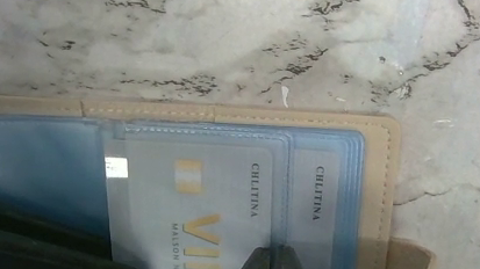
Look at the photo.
Direction check: does moving the card holder seen at (378, 208) to the pale credit card seen at (192, 219) mean going left or right in the image? Answer: left
In the direction the gripper is pointing, would moving 3 cm take the fingertips beyond the pale credit card seen at (192, 219)? Write 1 for yes and 0 for no. Answer: 1
